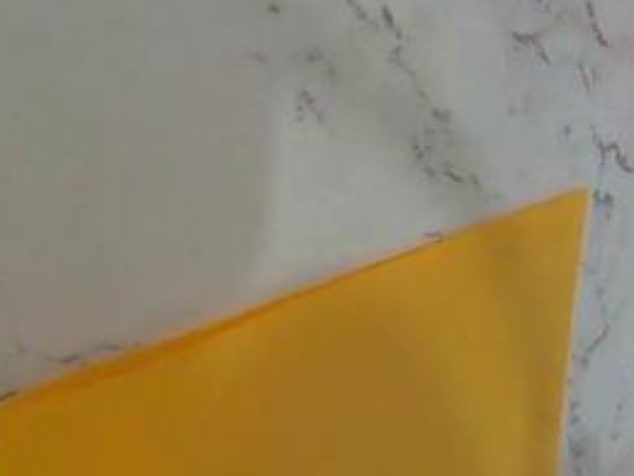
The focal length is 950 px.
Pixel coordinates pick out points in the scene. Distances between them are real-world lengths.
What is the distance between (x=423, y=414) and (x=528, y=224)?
0.03 metres

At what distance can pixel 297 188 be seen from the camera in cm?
9.5

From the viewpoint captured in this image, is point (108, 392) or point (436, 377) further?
point (436, 377)

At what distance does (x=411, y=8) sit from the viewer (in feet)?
0.34

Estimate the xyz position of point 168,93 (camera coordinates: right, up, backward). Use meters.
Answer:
(-0.013, 0.012, -0.080)

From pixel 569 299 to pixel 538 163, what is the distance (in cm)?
2.6

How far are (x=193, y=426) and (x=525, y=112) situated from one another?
62 mm

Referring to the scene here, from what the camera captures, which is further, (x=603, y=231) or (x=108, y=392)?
(x=603, y=231)

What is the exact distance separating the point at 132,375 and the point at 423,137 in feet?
0.15

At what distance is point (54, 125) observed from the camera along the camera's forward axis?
7.2 centimetres

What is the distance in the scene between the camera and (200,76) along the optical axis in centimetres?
8.2

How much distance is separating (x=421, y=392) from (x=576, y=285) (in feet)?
0.12

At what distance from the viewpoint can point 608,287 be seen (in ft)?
0.51

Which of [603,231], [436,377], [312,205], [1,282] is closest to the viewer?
[1,282]

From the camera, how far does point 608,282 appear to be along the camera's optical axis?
15.5 centimetres

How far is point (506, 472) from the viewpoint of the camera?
0.467 ft

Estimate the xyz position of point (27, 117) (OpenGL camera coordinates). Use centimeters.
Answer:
(-2.2, 0.9, -7.0)

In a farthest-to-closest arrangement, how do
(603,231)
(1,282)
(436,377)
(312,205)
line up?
(603,231)
(436,377)
(312,205)
(1,282)

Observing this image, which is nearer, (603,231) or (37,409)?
(37,409)

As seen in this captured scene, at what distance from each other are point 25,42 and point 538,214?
0.269ft

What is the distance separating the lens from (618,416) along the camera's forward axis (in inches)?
6.65

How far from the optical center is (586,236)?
14.6 centimetres

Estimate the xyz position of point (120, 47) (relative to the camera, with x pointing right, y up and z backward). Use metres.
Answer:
(-0.016, 0.015, -0.075)
